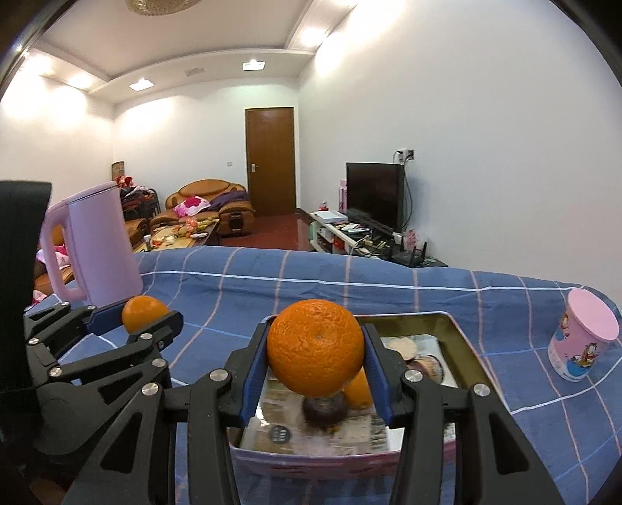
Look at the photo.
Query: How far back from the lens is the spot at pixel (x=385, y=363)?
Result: 0.081 m
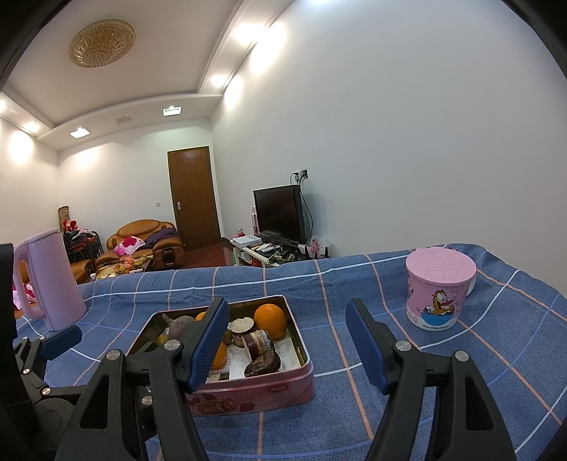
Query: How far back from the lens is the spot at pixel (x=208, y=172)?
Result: 4.209 m
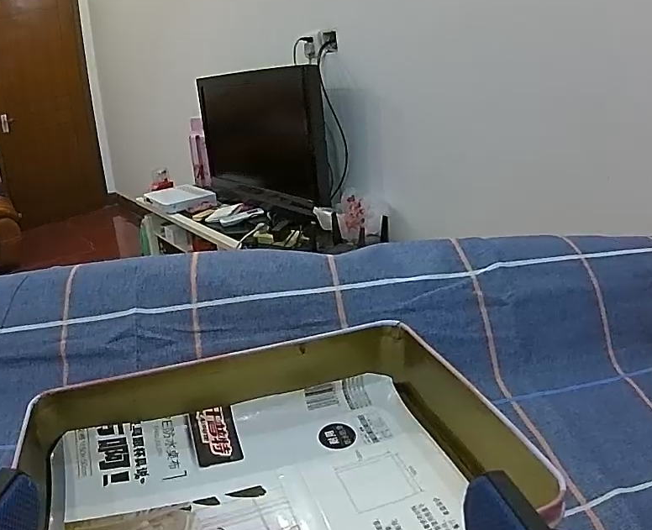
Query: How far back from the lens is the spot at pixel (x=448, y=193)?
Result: 1.385 m
